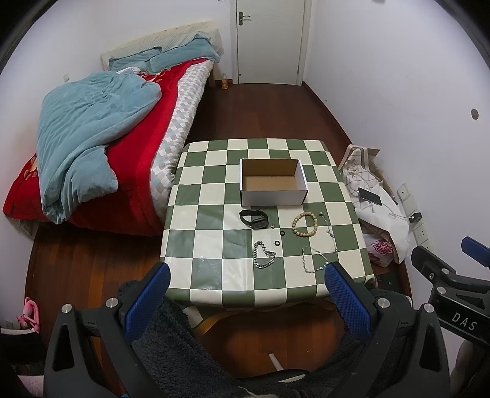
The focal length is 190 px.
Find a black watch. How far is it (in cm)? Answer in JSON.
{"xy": [259, 221], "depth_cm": 46.9}
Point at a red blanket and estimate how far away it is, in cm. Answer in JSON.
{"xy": [126, 210], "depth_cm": 62.1}
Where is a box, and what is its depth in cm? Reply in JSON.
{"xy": [268, 181], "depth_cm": 57.2}
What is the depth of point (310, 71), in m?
1.763
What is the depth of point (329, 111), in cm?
157.0
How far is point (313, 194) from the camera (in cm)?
54.9
